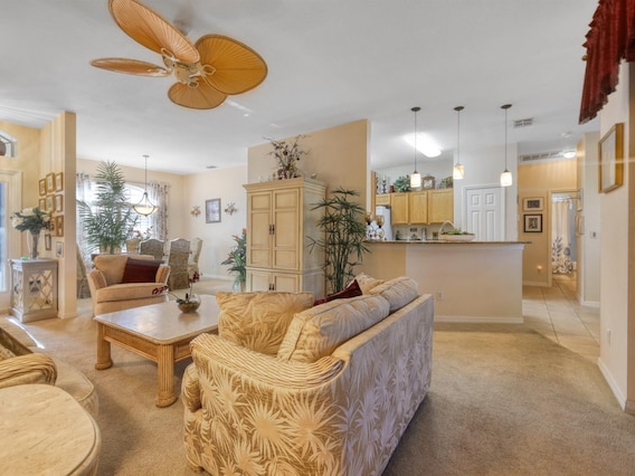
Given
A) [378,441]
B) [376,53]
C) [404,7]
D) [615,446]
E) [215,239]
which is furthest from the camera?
[215,239]

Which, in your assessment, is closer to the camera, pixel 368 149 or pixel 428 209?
pixel 368 149

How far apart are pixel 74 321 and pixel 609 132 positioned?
577 centimetres

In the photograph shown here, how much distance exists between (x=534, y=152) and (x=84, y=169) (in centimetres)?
893

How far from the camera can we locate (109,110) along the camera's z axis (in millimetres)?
4026

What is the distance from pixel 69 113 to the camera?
409 centimetres

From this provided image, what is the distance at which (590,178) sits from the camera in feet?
15.8

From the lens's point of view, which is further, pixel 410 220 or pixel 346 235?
pixel 410 220

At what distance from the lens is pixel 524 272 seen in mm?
6504

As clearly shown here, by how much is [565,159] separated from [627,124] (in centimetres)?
521

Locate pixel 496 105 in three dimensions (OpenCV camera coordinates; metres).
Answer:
(2.20, -1.62, 3.81)

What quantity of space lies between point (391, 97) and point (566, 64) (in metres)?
1.64

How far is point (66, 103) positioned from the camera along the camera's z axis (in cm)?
379

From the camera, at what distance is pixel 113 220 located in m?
5.31

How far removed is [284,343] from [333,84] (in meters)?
2.94

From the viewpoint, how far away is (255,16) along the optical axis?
233 centimetres

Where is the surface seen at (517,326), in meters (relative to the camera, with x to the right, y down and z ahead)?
(2.39, 1.06, 3.72)

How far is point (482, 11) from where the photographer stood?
223cm

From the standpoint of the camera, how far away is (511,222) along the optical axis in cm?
527

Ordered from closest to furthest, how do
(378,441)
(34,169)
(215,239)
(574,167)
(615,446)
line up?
(378,441), (615,446), (34,169), (574,167), (215,239)

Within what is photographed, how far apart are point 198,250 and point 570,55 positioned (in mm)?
6666

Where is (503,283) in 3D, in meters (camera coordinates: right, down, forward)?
(2.35, 0.57, 3.93)
